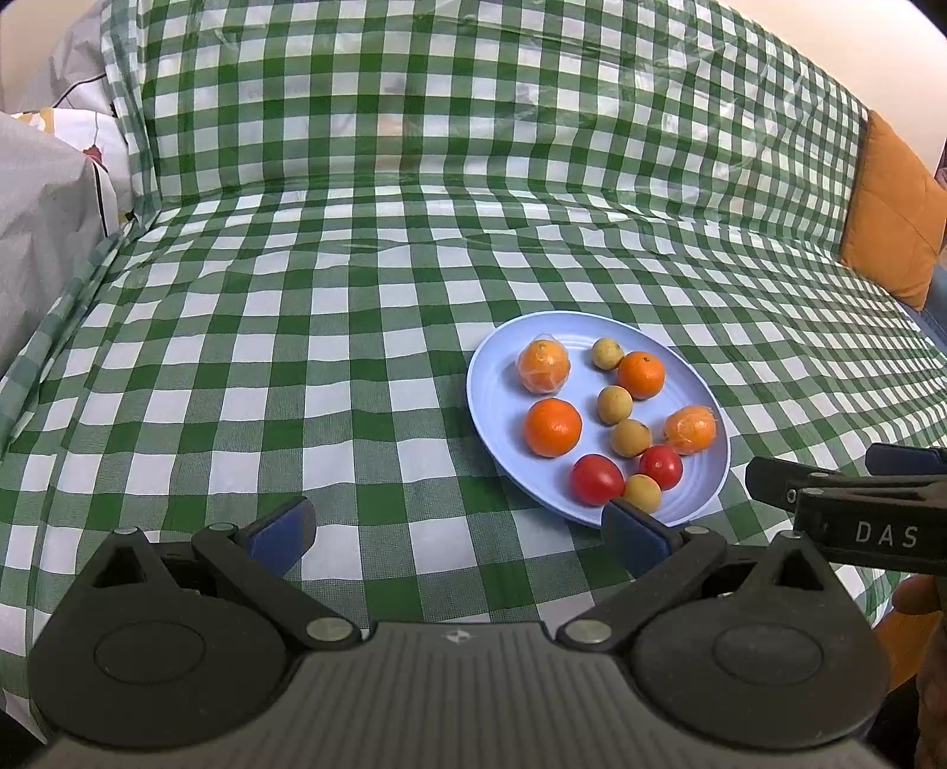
The estimated width of the orange at pixel (x=554, y=423) is 3.7 cm.
The actual distance between the orange at pixel (x=554, y=423) and the green checked cloth at pixel (x=363, y=185) is close to 44.3 cm.
Measured point to point, the light blue plate at pixel (x=498, y=398) and the yellow-green round fruit at pixel (x=643, y=490) are 11.9 cm apart.
